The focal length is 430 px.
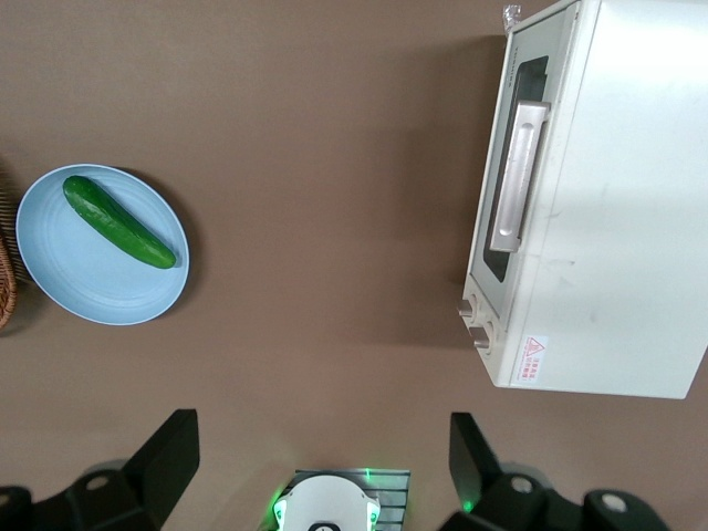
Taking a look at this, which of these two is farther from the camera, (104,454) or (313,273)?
(104,454)

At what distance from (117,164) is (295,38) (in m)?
0.280

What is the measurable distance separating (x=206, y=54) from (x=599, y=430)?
2.689 ft

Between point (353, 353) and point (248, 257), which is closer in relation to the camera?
point (248, 257)

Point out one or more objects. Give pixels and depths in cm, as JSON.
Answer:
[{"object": "plate", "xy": [100, 293], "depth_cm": 60.7}]

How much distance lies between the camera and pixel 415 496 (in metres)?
0.761

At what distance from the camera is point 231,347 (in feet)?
2.134

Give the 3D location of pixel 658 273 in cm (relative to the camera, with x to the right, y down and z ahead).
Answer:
(27.6, 0.7, 38.9)

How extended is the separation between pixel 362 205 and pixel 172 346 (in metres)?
0.363

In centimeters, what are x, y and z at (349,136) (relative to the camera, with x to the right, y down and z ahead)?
(-1.3, -16.5, 54.4)

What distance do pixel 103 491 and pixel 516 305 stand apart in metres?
0.372

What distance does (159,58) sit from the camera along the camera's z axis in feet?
1.672

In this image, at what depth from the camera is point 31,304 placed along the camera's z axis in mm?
619

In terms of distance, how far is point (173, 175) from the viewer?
0.558m

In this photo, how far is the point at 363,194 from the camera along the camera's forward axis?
0.570 meters

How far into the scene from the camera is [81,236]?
1.898 feet

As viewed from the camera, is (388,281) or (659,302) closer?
(659,302)

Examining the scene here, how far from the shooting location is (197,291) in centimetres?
61.7
